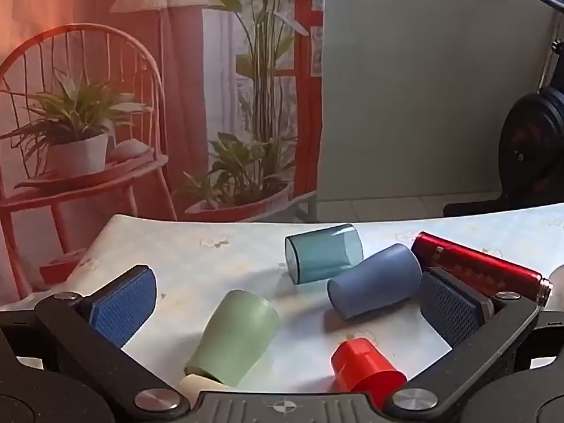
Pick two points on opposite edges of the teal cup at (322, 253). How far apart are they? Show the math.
Physical span: about 10.3 cm
Endpoints: (286, 261), (362, 246)
Span in pixels = sqrt((362 - 286)^2 + (261 - 246)^2) = 77 px
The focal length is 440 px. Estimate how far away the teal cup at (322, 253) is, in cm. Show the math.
Distance = focal length * physical span / span in pixels = 440 * 10.3 / 77 = 58.9 cm
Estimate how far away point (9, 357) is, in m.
0.064
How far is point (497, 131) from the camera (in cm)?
170.9
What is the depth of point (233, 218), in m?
1.251
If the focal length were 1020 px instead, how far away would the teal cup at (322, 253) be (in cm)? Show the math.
Distance = focal length * physical span / span in pixels = 1020 * 10.3 / 77 = 136.4 cm
